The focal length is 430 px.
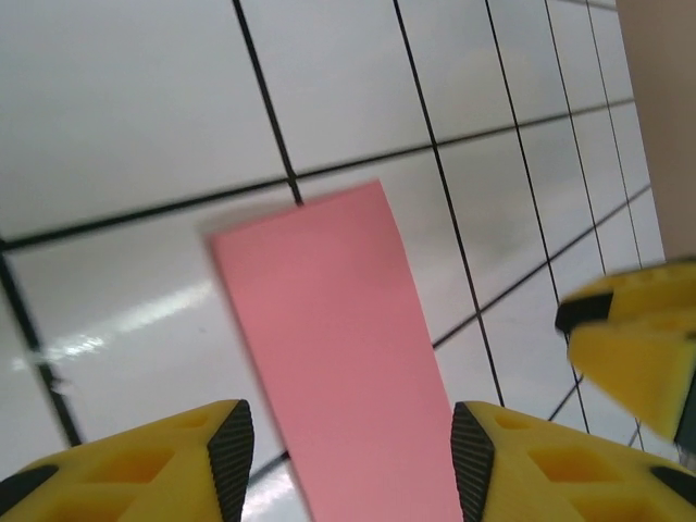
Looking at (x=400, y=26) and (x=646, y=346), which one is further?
(x=400, y=26)

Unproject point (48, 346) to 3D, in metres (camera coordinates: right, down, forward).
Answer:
(-0.083, 0.023, 0.119)

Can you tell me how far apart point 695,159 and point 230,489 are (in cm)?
66.3

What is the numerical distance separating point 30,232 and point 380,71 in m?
0.168

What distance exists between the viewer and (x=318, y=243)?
181 mm

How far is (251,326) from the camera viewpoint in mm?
159

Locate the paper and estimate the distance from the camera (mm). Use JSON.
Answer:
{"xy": [326, 348], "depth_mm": 180}

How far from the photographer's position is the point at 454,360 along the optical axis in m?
0.234

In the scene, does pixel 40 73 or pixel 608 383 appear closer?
pixel 40 73

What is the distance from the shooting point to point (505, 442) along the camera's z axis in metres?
0.070

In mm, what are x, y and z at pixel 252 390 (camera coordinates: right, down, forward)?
(-34, 47, 157)

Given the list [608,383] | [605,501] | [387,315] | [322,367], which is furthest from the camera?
[387,315]

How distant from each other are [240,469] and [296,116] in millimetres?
139

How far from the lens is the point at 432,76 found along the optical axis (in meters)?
0.243

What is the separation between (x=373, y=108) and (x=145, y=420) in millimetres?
165

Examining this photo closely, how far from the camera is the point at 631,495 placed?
2.22 inches

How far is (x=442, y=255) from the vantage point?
235 millimetres

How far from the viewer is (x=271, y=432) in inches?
6.31
